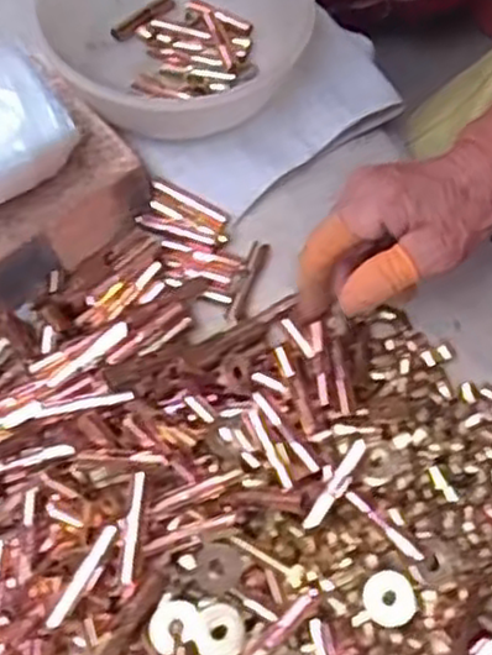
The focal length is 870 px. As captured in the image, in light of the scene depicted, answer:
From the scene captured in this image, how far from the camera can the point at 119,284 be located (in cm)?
48.4

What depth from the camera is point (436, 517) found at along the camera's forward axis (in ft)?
1.440

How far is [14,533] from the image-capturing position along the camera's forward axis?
0.460 meters

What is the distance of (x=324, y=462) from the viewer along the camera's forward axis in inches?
17.70

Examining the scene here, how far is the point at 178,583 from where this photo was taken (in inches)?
17.21

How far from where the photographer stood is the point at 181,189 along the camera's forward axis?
0.509 meters

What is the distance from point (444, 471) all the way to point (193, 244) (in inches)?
7.29

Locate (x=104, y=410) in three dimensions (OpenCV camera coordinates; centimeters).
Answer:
(-7.1, 4.1, 46.7)

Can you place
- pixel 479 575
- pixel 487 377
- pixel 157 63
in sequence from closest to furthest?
1. pixel 479 575
2. pixel 487 377
3. pixel 157 63

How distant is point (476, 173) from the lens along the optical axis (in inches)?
17.04

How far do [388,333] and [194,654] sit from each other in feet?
0.610

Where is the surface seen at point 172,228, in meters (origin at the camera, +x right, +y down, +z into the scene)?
(-0.042, -0.058, 0.506)

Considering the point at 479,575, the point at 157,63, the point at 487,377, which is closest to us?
the point at 479,575

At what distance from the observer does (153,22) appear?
0.554 meters

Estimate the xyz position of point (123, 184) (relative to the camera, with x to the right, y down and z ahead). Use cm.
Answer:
(-6.6, -7.7, 47.3)

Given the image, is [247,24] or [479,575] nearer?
[479,575]

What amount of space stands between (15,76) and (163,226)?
0.125 metres

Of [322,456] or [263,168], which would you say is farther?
[263,168]

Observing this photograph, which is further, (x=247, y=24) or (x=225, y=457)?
(x=247, y=24)

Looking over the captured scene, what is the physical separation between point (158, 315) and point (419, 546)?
0.580 ft

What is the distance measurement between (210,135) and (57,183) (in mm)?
97

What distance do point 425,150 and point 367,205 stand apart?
22.58 inches

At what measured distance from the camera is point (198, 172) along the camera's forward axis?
20.19 inches
